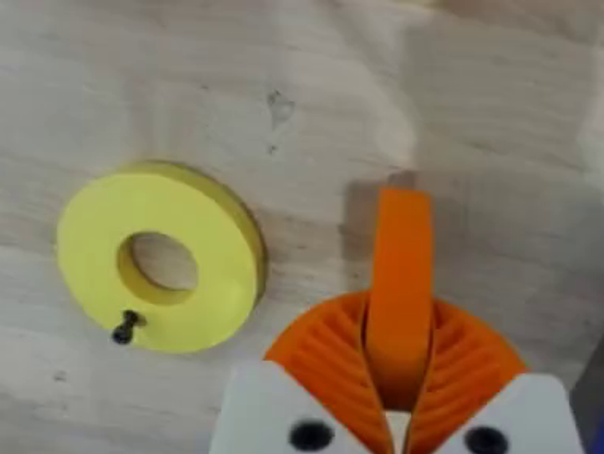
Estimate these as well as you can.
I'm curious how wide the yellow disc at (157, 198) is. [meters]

That'd be about 0.089 meters.

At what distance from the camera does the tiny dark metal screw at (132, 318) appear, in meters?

It's roughly 0.265 meters from the lens.

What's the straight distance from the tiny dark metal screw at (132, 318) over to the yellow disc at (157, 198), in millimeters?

My estimate is 61 millimeters.

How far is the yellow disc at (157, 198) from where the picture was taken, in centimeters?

24.2 centimeters from the camera.

